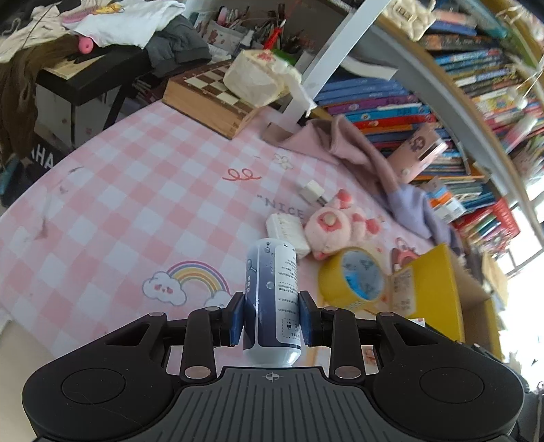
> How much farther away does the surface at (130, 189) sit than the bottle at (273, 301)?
13.0 cm
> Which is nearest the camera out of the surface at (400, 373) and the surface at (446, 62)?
The surface at (400, 373)
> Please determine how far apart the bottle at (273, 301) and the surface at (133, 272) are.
15.4 cm
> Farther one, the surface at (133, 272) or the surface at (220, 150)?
The surface at (220, 150)
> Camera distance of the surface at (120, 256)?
21.4 cm
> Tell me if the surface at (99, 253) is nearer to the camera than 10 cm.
No
